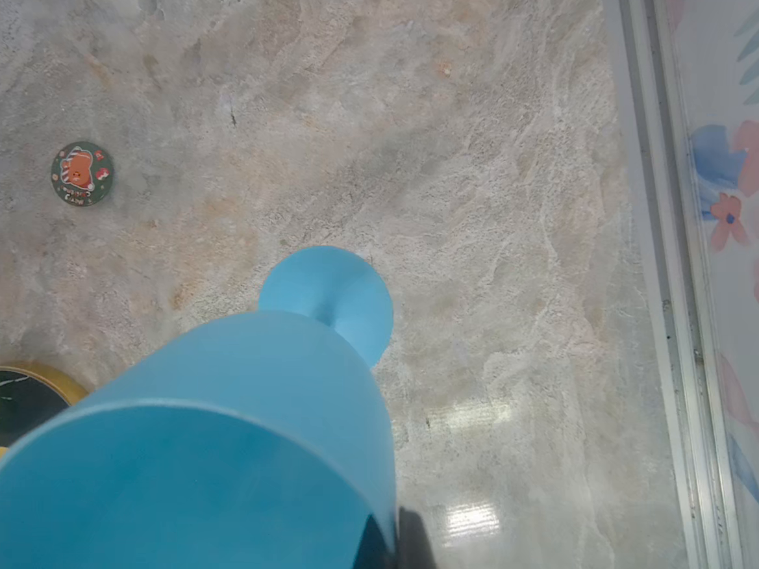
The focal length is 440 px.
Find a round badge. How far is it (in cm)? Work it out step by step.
Location: (81, 175)
Edges: (50, 174), (113, 174)
Span in the image = 113 - 50 = 63 px
True span ≈ 5.1 cm
Distance = focal length * true span / span in the image = 440 * 5.1 / 63 = 35.6 cm
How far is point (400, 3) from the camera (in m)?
0.357
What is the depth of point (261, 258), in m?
0.362
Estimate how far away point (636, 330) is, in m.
0.360
